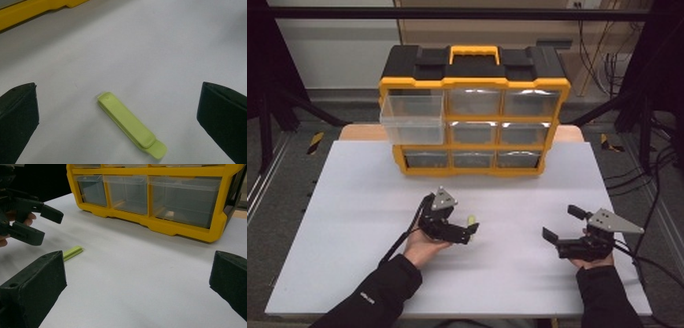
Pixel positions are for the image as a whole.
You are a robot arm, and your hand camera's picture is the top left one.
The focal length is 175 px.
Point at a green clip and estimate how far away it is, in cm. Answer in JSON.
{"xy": [132, 125], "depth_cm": 13.5}
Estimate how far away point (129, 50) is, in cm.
19.9
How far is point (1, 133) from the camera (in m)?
0.06
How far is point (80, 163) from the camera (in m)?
0.13
